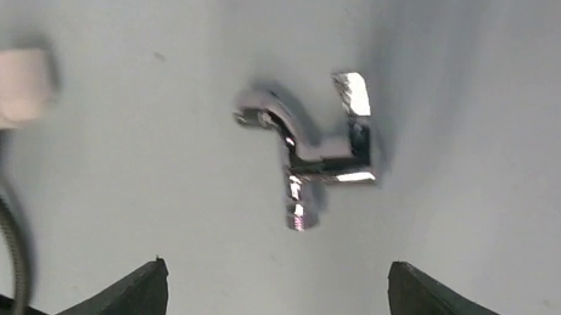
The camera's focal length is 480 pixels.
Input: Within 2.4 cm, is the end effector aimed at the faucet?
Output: no
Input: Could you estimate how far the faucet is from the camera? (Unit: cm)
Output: 24.8
